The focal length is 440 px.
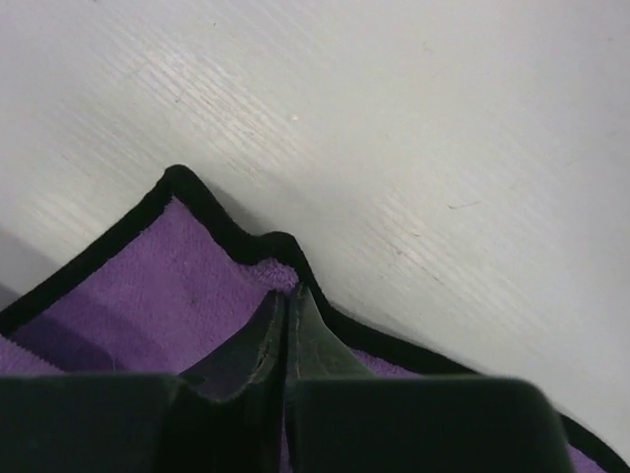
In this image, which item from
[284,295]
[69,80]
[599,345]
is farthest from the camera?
[599,345]

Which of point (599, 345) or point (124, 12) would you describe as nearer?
point (124, 12)

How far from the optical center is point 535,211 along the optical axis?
0.169 meters

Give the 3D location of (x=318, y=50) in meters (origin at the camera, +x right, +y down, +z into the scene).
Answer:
(0.001, -0.067, 0.159)

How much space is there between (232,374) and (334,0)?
0.137 metres

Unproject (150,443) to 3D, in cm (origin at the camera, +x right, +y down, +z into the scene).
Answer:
(-1.2, 1.5, 3.1)

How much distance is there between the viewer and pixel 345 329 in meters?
0.167

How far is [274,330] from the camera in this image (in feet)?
0.337

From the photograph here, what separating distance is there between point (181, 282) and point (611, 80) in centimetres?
17.8

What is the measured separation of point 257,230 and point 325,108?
0.051 meters

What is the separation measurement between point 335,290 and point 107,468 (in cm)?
14.0

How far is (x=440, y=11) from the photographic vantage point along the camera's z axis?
0.525ft

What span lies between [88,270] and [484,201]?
151 mm

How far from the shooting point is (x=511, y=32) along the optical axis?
0.532 feet

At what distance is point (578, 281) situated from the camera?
0.173 metres

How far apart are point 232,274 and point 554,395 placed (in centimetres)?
13.7

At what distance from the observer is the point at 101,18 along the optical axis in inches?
6.04

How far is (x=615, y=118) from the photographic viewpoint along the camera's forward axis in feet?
0.549

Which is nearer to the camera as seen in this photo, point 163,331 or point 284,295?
point 284,295

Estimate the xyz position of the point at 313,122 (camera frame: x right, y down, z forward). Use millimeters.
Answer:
(-1, -42, 161)

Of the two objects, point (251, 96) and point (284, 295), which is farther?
point (251, 96)

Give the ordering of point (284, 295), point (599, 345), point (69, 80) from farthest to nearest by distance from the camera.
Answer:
point (599, 345) → point (69, 80) → point (284, 295)

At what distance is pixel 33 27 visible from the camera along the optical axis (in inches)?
6.00
